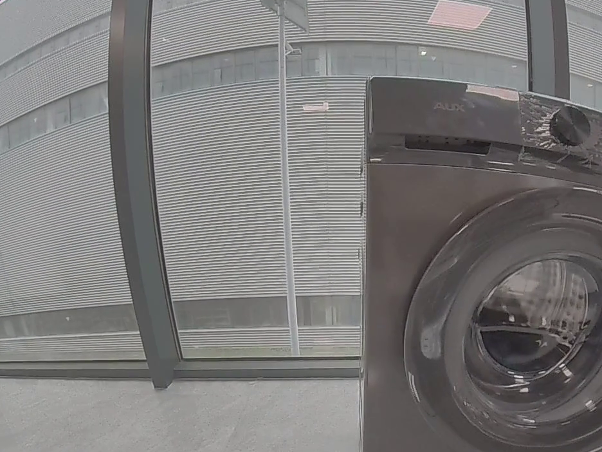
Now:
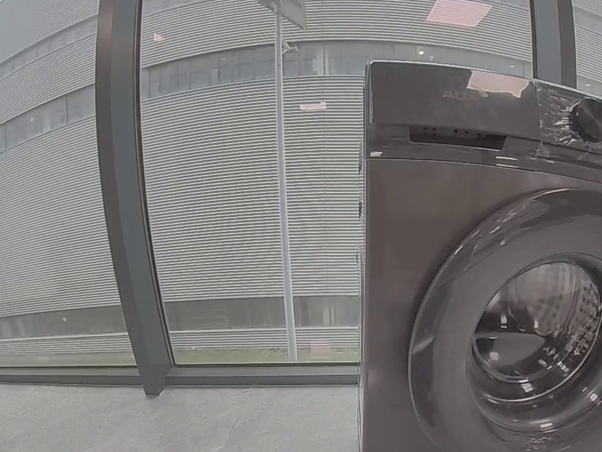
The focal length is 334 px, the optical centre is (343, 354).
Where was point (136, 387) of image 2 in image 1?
[145, 380]
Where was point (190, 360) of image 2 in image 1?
[197, 354]
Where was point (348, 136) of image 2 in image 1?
[350, 136]
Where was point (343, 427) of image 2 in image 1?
[344, 417]
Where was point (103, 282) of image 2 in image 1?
[108, 280]
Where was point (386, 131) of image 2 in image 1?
[384, 140]
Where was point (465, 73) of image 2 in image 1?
[457, 86]
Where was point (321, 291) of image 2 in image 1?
[324, 291]
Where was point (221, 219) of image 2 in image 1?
[227, 217]
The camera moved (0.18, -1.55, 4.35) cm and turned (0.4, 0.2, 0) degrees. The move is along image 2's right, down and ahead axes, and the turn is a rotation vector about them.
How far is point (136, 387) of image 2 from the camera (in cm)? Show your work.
Same point in image 1: (145, 380)
Lens distortion: too large to triangulate
Estimated depth ~ 127.4 cm
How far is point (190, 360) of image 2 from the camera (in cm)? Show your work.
Same point in image 1: (197, 354)
Lens distortion: too large to triangulate
Estimated depth ~ 133.1 cm
